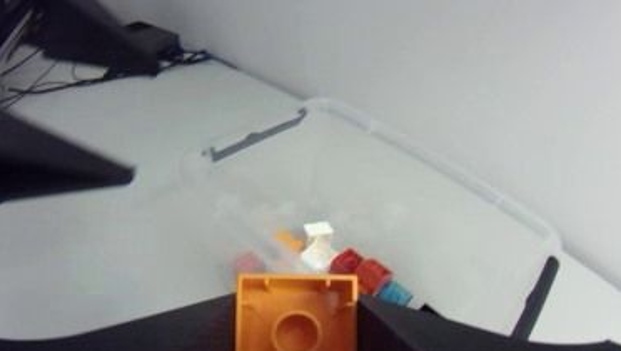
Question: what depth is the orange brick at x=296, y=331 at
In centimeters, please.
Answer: About 9.1 cm

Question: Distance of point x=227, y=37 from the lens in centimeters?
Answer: About 87.4 cm

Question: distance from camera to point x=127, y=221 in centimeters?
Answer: About 46.7 cm

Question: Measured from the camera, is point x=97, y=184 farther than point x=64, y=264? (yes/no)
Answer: No

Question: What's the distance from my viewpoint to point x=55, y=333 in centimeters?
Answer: About 32.1 cm

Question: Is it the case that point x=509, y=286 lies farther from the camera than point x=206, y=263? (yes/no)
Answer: No

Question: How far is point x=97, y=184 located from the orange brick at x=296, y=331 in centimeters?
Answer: About 10.3 cm

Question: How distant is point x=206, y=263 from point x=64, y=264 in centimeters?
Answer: About 18.9 cm

